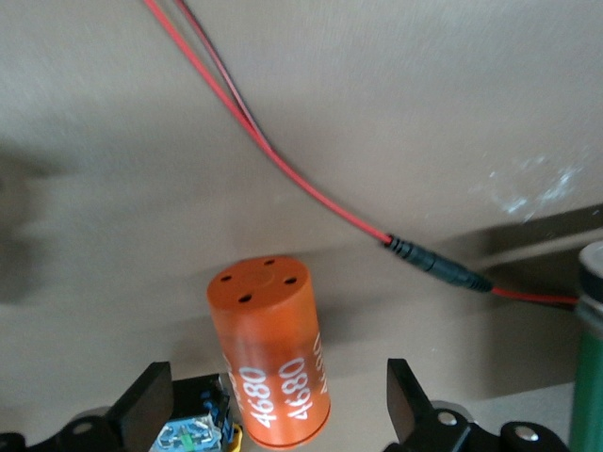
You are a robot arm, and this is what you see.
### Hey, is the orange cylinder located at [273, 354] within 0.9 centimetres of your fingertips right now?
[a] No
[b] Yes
[a]

